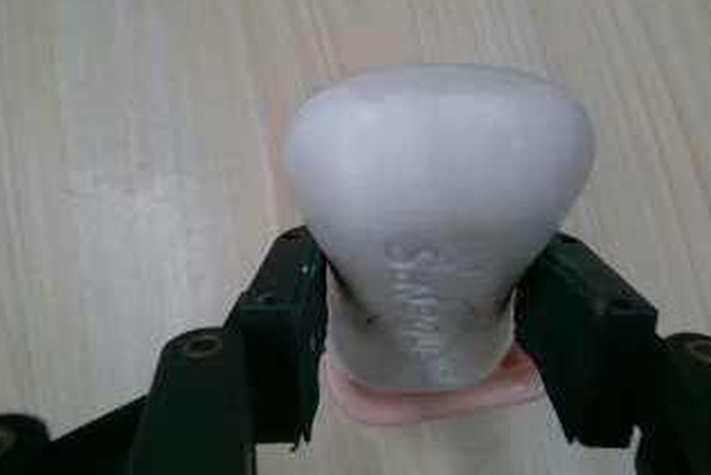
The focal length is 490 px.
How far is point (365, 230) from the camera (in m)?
0.078
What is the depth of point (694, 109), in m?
0.215
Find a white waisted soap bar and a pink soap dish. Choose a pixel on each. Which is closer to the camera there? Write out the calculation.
White waisted soap bar: pixel (439, 151), depth ≈ 7.2 cm
Pink soap dish: pixel (381, 408), depth ≈ 15.5 cm
Compare the depths: 7.2 < 15.5
Answer: white waisted soap bar
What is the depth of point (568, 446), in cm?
18.8
